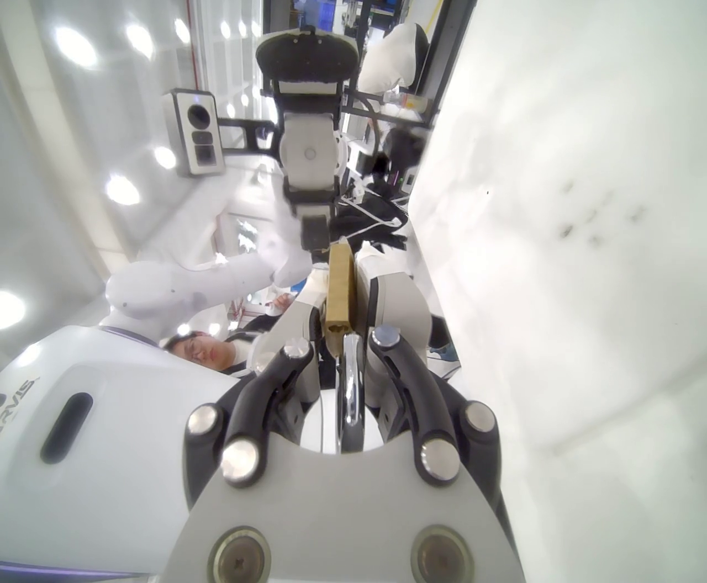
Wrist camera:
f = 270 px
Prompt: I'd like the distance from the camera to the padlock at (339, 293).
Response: approx. 3.6 inches

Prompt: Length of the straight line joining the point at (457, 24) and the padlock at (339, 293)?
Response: approx. 49.7 inches

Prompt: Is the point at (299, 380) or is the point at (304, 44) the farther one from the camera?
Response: the point at (304, 44)

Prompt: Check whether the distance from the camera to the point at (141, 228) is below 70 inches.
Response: nope

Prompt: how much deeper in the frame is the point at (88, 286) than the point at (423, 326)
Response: approx. 114.0 inches

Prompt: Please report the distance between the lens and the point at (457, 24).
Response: approx. 34.5 inches

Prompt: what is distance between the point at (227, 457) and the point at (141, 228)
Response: approx. 183.3 inches

